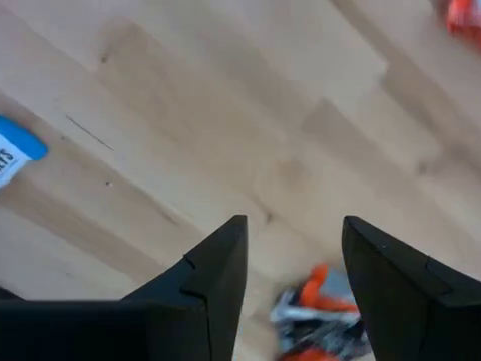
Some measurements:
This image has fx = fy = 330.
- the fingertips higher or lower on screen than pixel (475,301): higher
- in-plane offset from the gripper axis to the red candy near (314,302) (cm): 2.2 right, 12.6 down
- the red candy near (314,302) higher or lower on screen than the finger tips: lower
